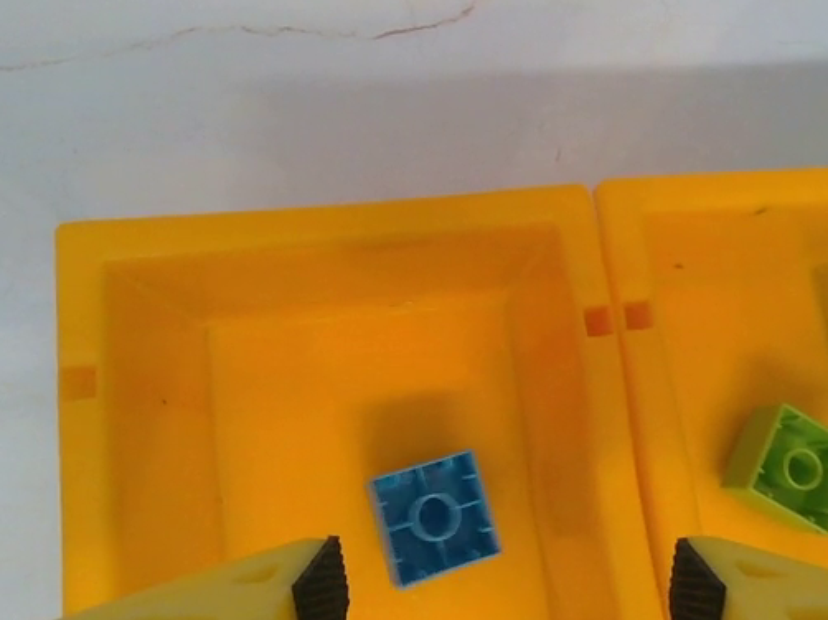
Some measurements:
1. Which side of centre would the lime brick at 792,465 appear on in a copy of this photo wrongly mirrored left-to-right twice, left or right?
right
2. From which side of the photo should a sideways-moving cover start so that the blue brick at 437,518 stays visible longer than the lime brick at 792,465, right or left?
right
